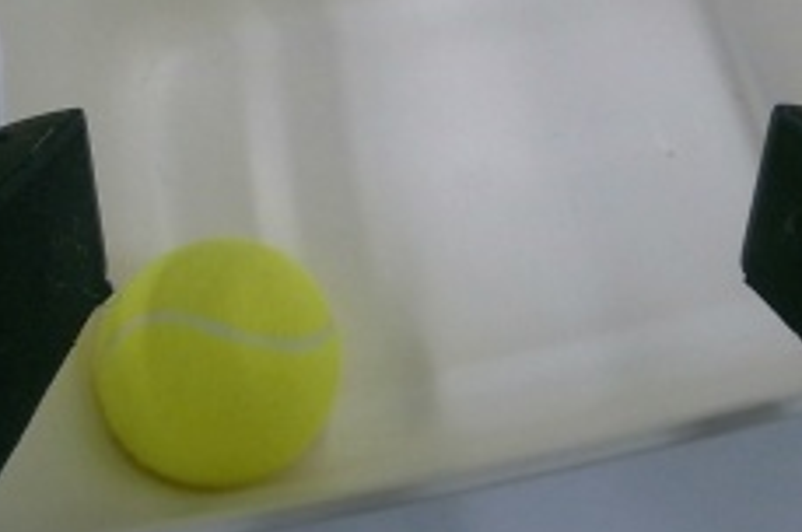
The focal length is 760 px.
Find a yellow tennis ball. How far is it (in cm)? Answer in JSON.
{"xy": [218, 358], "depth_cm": 20.5}
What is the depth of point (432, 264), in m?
0.265
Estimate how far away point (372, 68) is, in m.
0.295
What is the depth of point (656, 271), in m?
0.261
